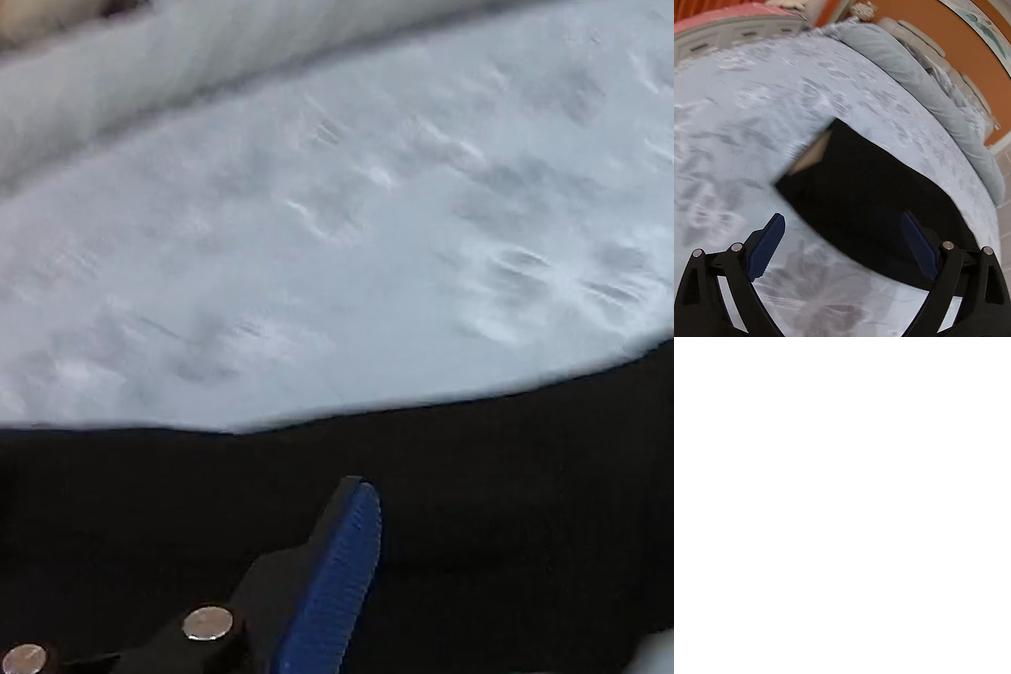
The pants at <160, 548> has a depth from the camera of 28 cm.
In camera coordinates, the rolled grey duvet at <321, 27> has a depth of 81 cm.
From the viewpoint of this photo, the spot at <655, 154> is 38 cm away.
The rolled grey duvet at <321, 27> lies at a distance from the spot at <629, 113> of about 50 cm.
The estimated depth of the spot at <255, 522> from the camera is 28 cm.
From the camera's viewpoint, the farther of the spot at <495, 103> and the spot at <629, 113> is the spot at <495, 103>.
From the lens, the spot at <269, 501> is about 28 cm away.
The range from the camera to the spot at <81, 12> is 124 cm.
